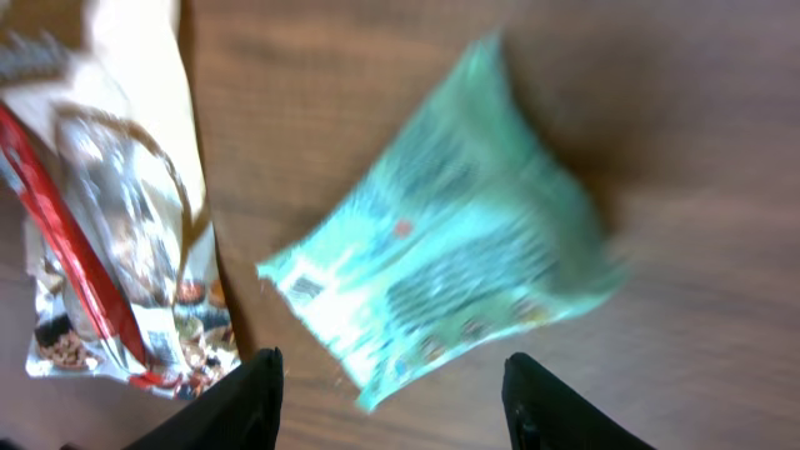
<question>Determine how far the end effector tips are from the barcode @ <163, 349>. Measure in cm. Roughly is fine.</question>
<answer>16 cm</answer>
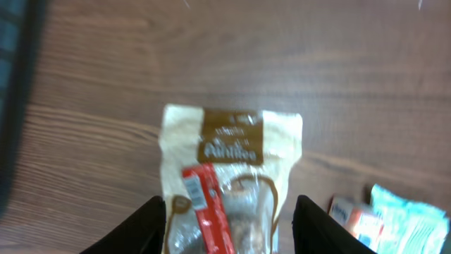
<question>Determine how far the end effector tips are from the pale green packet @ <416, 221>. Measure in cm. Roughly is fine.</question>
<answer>25 cm</answer>
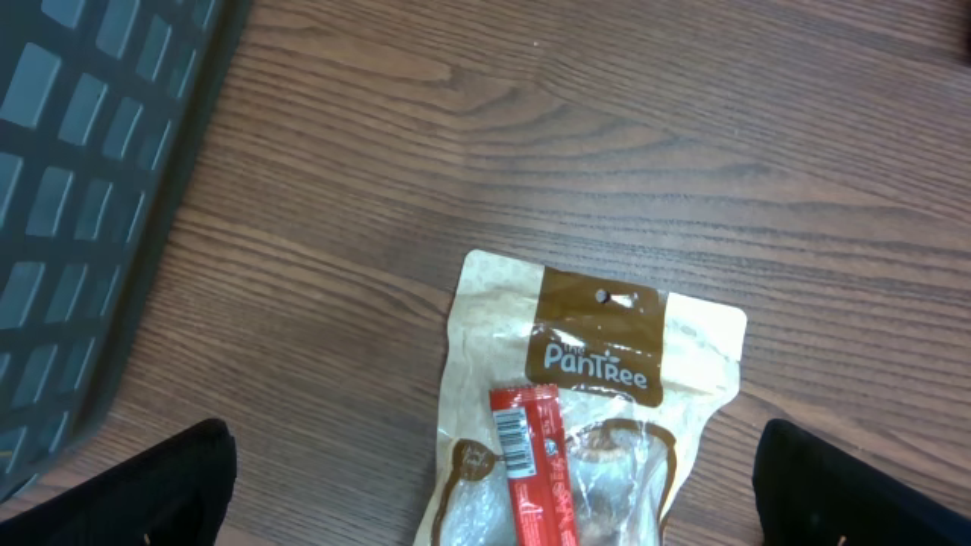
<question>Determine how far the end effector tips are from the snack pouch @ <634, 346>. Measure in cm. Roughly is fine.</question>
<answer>18 cm</answer>
